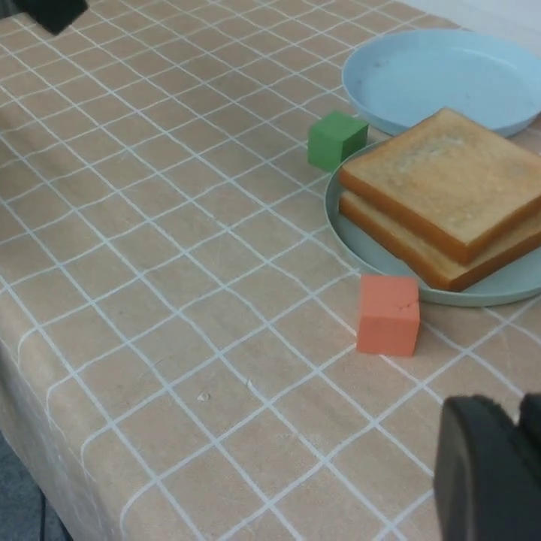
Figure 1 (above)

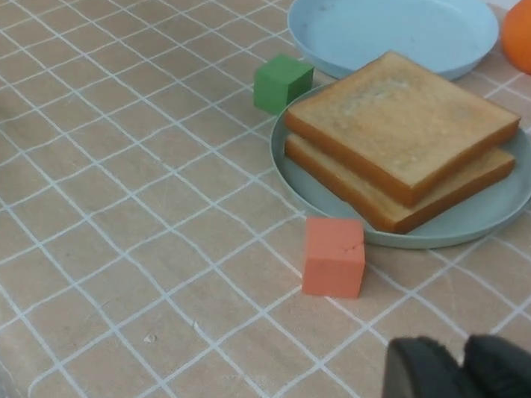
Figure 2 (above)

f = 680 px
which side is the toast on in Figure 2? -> right
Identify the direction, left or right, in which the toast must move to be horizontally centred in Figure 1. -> left
